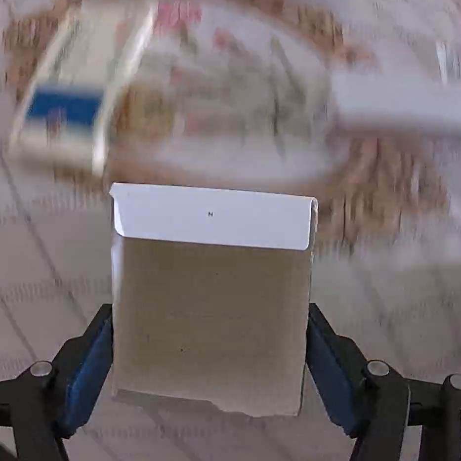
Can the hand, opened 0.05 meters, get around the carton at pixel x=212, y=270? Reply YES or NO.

NO

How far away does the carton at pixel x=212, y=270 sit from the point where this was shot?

About 95 millimeters

